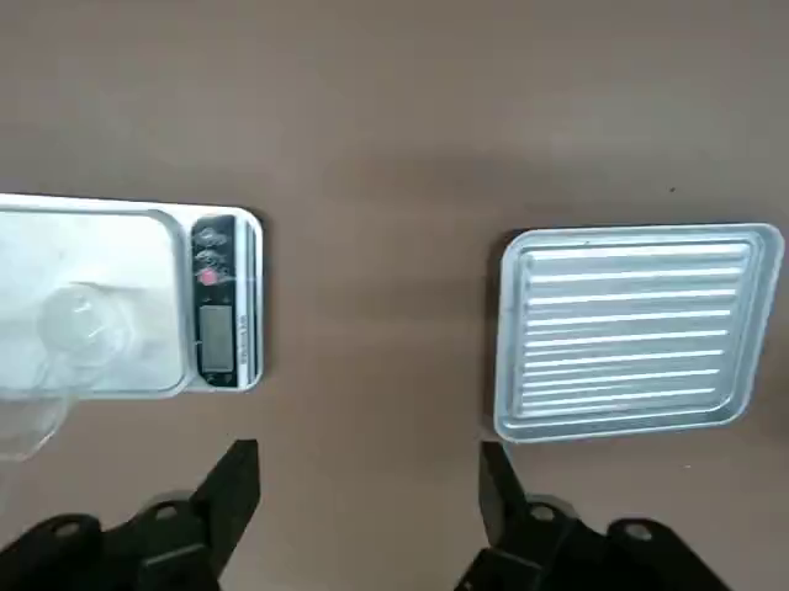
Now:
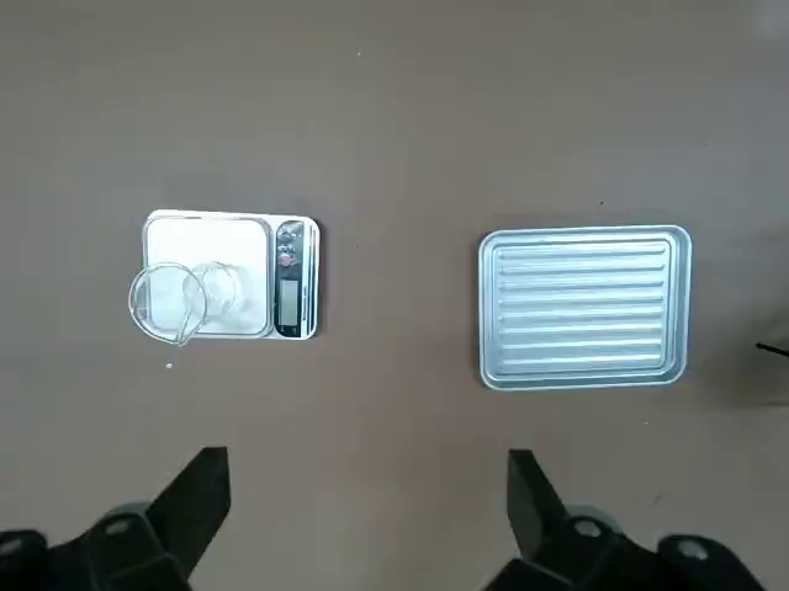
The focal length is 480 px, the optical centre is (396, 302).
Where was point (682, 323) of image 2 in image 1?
[751, 348]
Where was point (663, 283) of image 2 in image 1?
[736, 298]
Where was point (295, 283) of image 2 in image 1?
[226, 311]
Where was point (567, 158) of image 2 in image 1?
[633, 121]
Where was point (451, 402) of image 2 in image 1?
[451, 455]
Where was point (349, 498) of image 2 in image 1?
[314, 576]
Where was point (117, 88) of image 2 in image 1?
out of view
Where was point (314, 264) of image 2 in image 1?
[256, 279]
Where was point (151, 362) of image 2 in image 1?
[3, 426]
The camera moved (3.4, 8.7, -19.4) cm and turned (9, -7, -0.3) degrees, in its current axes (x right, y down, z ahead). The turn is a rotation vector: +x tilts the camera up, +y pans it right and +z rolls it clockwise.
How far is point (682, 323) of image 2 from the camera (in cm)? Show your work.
Match in image 1: (751, 348)
Lens distortion: small
With the camera's turn undone = (751, 348) rotated by (-9, 7, 0.3) degrees = (864, 438)
Shift in x = 864 - 682 = 182 px
Pixels from centre = 864 - 396 = 468 px
Depth = (focal length * move right - pixels from centre * move ahead) / shift = (480 * 3.4 - 468 * (-19.4)) / 182 = (1632 - (-9079.2)) / 182 = 10711.2 / 182 = 58.9 cm
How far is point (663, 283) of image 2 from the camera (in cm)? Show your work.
Match in image 1: (736, 298)
Lens distortion: small
With the camera's turn undone = (736, 298) rotated by (-9, 7, 0.3) degrees = (838, 380)
Shift in x = 838 - 663 = 175 px
Pixels from centre = 838 - 396 = 442 px
Depth = (focal length * move right - pixels from centre * move ahead) / shift = (480 * 3.4 - 442 * (-19.4)) / 175 = (1632 - (-8574.8)) / 175 = 10206.8 / 175 = 58.3 cm
